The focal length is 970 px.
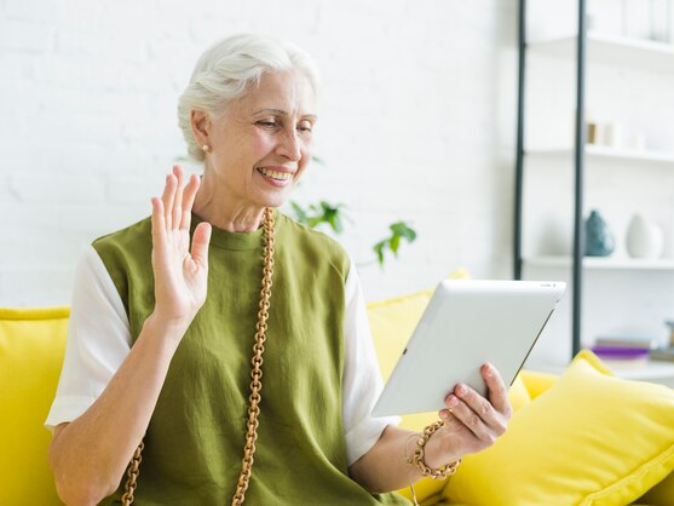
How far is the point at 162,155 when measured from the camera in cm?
259

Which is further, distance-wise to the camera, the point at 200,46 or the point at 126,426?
the point at 200,46

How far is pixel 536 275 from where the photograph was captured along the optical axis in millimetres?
3450

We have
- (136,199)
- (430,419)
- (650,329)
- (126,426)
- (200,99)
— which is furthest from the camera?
(650,329)

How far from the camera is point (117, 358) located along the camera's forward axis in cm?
147

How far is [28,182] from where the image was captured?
2358 millimetres

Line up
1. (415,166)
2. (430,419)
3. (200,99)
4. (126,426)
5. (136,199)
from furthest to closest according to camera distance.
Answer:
(415,166) > (136,199) > (430,419) > (200,99) > (126,426)

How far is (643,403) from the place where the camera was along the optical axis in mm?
1866

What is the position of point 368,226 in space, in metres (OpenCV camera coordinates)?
(0.10, -0.08, 3.00)

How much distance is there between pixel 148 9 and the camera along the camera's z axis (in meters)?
2.54

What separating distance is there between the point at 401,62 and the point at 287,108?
1.54m

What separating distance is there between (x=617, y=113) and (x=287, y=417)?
99.6 inches

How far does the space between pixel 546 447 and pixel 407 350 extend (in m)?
0.68

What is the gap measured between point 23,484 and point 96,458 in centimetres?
40

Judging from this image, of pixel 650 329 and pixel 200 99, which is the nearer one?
pixel 200 99

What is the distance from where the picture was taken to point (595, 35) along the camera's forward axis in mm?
3219

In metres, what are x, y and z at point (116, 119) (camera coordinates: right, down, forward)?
(-0.57, -0.35, 2.50)

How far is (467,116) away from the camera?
326 centimetres

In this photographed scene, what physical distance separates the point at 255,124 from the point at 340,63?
1384 millimetres

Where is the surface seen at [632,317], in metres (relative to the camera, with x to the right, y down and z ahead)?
(1.15, 0.25, 3.78)

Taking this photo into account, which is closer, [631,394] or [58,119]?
[631,394]

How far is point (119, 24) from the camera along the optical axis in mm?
2490

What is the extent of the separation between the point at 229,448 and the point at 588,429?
72cm
